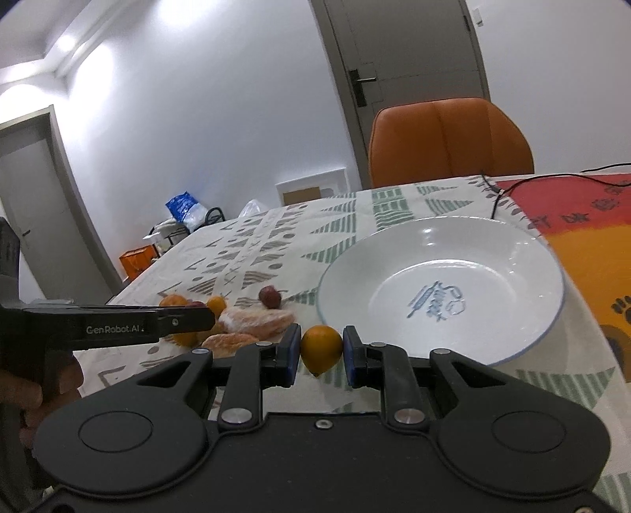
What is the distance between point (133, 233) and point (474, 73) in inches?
113.33

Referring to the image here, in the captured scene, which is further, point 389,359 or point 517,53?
point 517,53

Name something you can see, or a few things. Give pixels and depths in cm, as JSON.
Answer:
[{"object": "plate", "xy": [513, 253], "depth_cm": 23.0}, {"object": "small orange", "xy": [322, 349], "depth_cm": 12.4}]

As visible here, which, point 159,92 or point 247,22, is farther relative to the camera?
point 159,92

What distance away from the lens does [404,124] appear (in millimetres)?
714

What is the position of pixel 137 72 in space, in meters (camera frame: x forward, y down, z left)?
(1.530, -1.403, 1.397)

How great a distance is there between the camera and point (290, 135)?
1.660 metres

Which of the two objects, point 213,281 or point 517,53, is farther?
point 517,53

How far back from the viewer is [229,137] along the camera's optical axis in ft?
5.655

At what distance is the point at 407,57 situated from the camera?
1.306 meters

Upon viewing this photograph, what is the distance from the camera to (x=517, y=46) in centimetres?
79.0

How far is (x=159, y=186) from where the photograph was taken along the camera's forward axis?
6.490 feet

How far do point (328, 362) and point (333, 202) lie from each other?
45.6 cm

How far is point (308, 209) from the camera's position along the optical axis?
55.9 cm

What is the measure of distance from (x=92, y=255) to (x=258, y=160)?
1.915 metres

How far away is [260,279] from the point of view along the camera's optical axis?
0.364 meters

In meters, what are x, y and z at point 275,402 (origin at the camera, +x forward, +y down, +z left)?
(0.197, 0.104, 0.036)

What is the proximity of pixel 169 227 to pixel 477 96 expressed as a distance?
7.301ft
